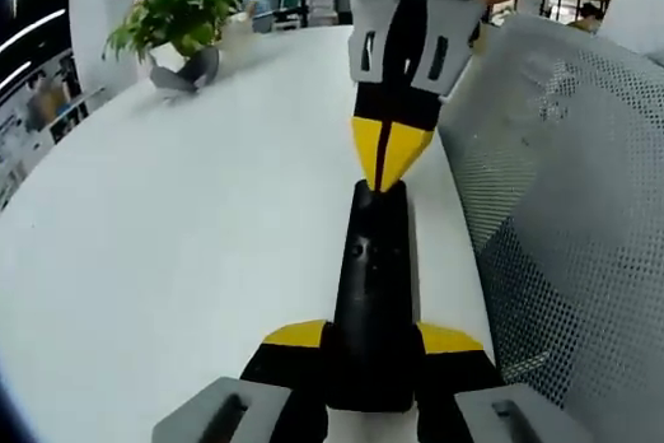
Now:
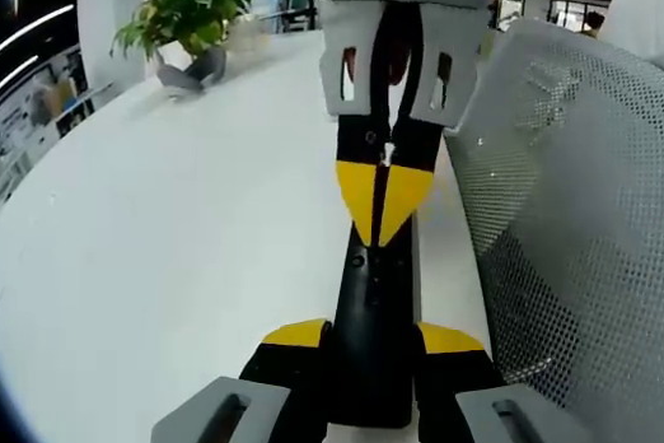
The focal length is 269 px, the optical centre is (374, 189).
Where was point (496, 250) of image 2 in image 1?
[494, 245]
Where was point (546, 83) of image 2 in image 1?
[540, 77]
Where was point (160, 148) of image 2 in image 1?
[155, 151]
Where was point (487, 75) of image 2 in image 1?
[482, 71]
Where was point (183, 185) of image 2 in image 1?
[179, 188]
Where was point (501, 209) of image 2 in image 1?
[498, 204]
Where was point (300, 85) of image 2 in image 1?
[294, 84]
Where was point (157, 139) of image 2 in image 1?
[151, 142]
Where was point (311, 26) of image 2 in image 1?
[303, 24]
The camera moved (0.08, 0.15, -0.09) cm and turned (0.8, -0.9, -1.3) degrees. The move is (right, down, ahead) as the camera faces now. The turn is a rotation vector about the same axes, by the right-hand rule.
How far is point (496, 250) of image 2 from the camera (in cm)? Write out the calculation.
In image 1: (494, 245)
Lens distortion: too large to triangulate
Depth by eye ≈ 20.4 cm
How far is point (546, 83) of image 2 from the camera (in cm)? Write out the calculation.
In image 1: (540, 77)
Lens distortion: too large to triangulate
Depth by eye ≈ 18.3 cm
